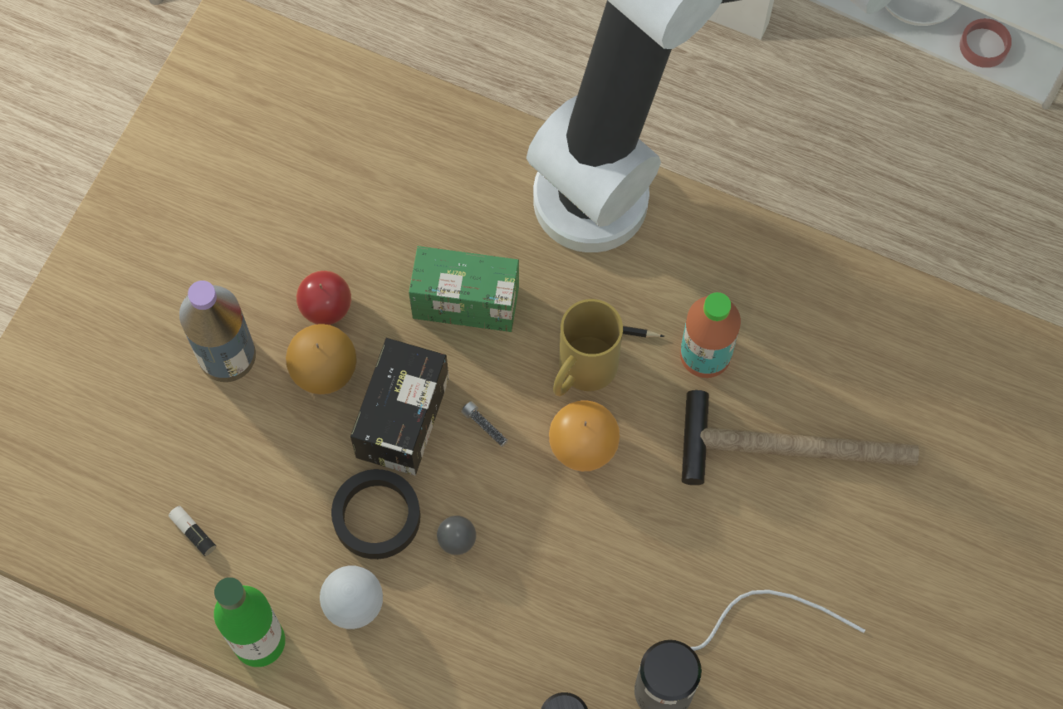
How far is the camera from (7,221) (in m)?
3.358

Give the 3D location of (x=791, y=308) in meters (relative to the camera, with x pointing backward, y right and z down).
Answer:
(-2.276, 0.317, -0.056)

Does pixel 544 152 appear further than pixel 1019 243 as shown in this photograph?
No

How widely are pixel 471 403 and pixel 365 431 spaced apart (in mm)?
145

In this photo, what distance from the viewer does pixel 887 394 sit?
2.236 metres

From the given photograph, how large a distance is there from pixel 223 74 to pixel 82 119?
1129 millimetres

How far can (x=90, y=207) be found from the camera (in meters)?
2.324

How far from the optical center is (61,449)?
7.246ft

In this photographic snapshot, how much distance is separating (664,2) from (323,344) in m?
0.584

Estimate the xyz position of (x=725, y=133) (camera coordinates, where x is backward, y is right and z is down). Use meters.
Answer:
(-3.426, 0.356, -0.406)

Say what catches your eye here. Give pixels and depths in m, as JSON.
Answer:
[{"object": "battery", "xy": [192, 530], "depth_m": 2.154}]

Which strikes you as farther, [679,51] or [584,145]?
[679,51]

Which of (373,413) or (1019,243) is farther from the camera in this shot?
(1019,243)

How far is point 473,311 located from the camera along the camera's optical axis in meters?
2.220

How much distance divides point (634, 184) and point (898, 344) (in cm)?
37.9

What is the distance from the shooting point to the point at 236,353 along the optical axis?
217.5cm

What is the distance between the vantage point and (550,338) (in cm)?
226.2

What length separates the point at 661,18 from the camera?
6.239 ft
